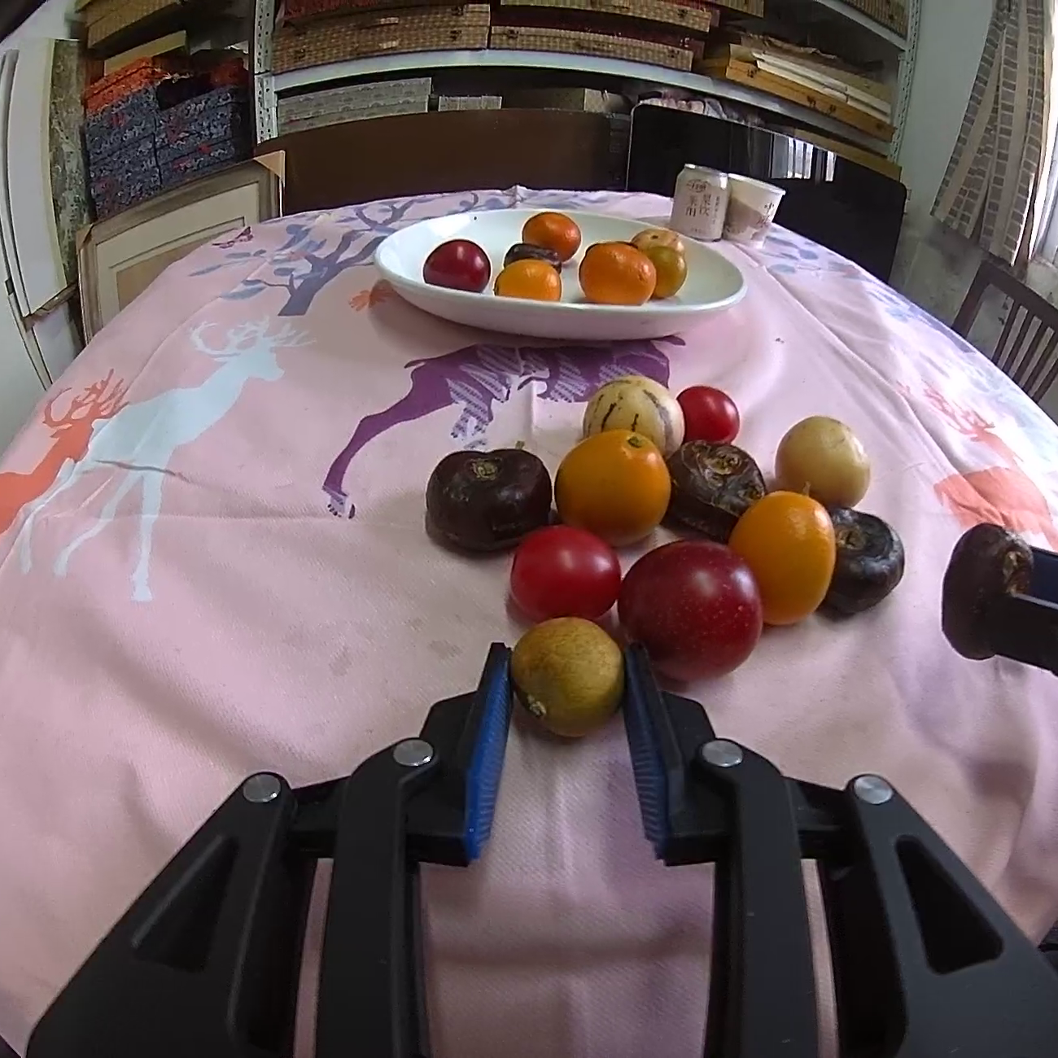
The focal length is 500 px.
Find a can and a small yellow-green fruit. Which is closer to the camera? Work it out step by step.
Can: pixel (700, 201), depth: about 46.4 cm
Small yellow-green fruit: pixel (568, 688), depth: about 10.7 cm
Comparison: 10.7 < 46.4
Closer: small yellow-green fruit
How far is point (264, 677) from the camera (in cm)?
12.2
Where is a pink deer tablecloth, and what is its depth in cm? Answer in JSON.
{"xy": [207, 570], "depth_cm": 14.3}
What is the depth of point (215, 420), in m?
0.198
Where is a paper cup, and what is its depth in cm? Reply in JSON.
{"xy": [754, 207], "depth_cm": 46.7}
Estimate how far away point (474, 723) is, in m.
0.088
